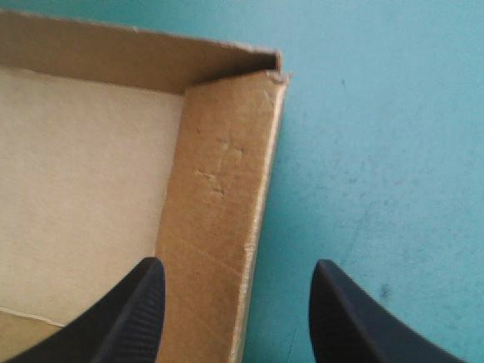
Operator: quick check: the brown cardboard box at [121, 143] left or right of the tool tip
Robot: left
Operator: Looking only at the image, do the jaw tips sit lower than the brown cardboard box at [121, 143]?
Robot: yes
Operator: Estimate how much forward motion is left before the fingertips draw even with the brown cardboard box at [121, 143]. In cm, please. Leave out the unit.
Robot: 17.4
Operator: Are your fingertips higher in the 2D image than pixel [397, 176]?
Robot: no
